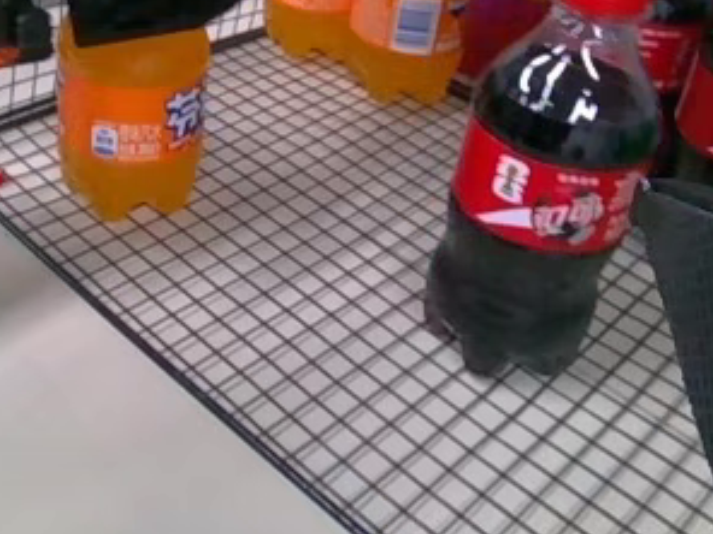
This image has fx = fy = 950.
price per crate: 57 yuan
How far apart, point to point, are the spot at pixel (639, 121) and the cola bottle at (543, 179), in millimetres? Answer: They're about 34mm apart.
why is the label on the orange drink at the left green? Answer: it's not green, it's orange
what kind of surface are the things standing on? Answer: a black wire grid shelf
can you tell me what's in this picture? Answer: bottles of dark cola with red labels and orange soda stand on a black wire rack, with dark gripper parts showing at the edges.
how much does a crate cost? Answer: 57 yuan
